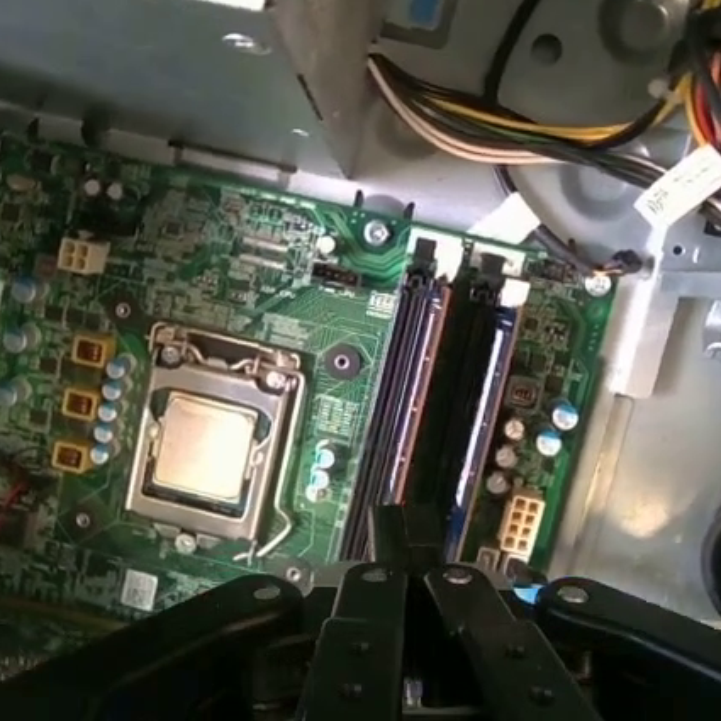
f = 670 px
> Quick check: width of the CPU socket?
5.0 cm.
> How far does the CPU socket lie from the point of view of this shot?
21.9 cm.
